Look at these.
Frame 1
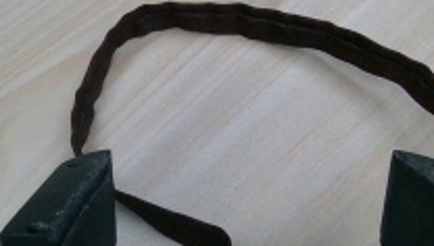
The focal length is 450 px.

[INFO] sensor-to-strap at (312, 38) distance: 19 cm.
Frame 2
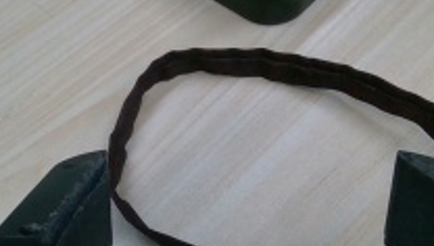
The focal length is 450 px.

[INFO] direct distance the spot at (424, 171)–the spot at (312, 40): 13 cm.
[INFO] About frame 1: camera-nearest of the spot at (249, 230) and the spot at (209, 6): The spot at (249, 230).
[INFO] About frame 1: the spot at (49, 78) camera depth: 19 cm.
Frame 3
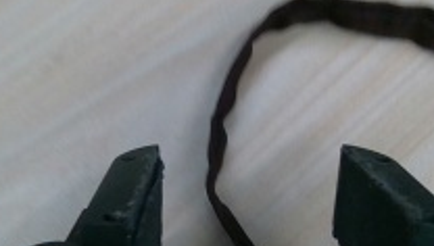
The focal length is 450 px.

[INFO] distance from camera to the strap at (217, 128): 14 cm.
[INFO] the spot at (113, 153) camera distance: 14 cm.
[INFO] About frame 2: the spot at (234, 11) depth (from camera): 22 cm.
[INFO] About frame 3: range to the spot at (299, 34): 15 cm.
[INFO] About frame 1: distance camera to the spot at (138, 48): 19 cm.
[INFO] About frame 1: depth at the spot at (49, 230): 7 cm.
